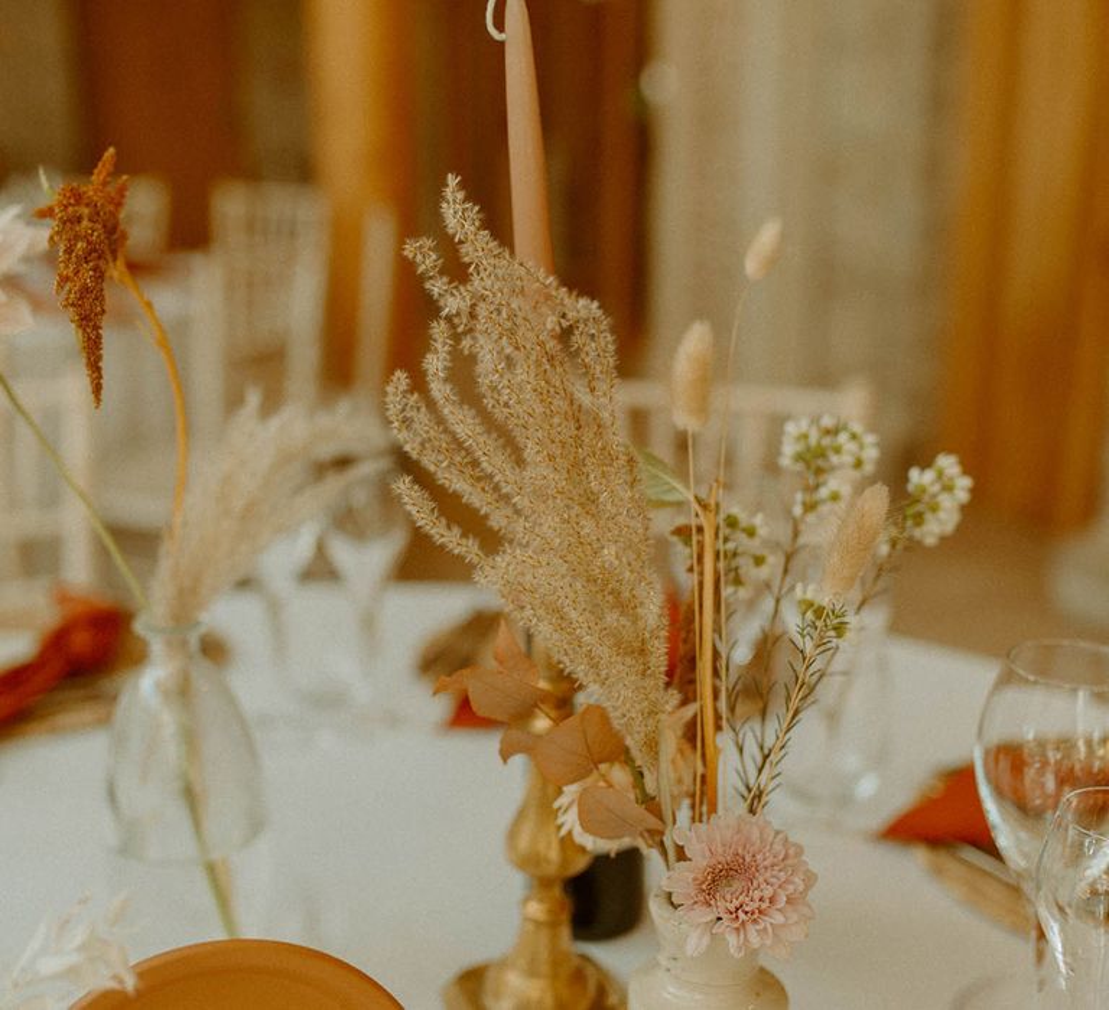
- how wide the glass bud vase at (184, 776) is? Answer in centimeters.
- 8.2 centimeters
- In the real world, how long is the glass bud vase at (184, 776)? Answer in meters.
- 0.167 meters
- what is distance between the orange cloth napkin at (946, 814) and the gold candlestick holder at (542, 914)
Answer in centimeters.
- 28.9 centimeters
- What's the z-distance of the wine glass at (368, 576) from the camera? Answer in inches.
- 53.2 inches
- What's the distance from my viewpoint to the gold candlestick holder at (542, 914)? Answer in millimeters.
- 993 millimeters
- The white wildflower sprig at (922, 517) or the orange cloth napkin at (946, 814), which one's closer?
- the white wildflower sprig
